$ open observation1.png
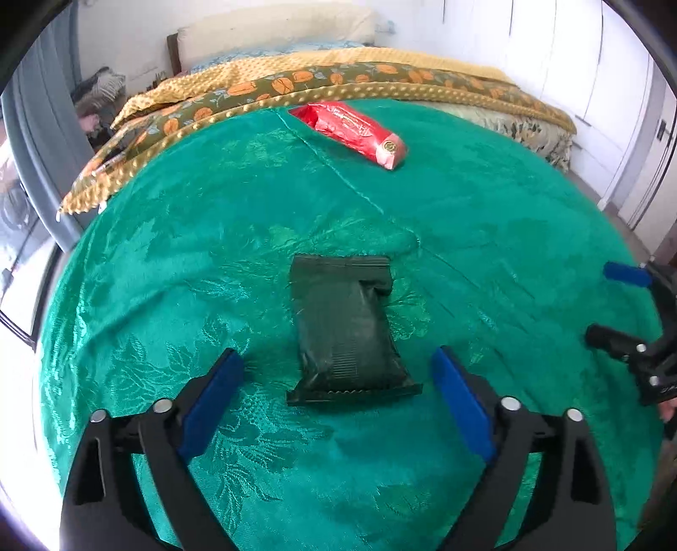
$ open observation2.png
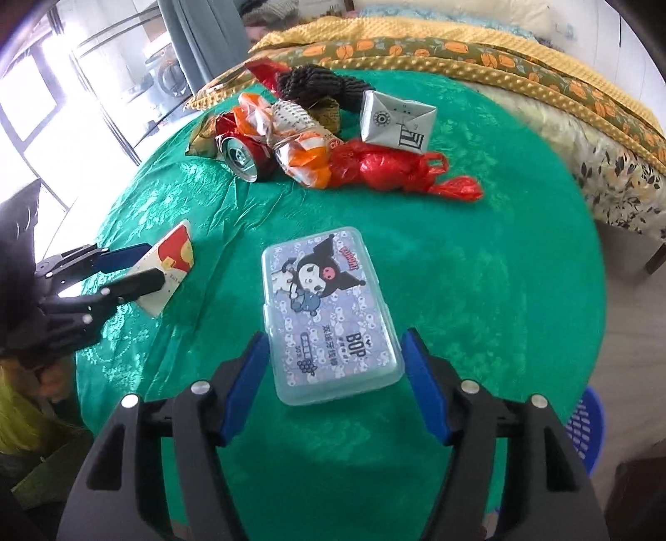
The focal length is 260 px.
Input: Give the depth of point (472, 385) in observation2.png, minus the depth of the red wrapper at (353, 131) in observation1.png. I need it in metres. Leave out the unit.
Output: -0.136
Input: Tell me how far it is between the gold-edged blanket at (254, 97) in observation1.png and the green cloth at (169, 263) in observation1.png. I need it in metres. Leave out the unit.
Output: 0.326
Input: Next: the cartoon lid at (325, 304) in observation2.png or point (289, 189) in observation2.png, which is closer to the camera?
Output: cartoon lid at (325, 304) in observation2.png
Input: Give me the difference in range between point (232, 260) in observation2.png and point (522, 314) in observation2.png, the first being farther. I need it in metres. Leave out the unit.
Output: 0.058
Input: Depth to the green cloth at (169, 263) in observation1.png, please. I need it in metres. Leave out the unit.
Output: 0.149
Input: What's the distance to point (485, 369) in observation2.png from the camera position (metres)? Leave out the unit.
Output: 0.121
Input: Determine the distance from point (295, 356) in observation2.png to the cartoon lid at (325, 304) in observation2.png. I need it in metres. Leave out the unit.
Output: 0.029
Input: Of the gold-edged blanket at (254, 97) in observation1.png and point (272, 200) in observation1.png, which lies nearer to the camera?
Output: point (272, 200) in observation1.png
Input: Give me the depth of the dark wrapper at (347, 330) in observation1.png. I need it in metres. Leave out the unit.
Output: 0.104
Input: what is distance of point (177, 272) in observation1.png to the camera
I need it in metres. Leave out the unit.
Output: 0.144
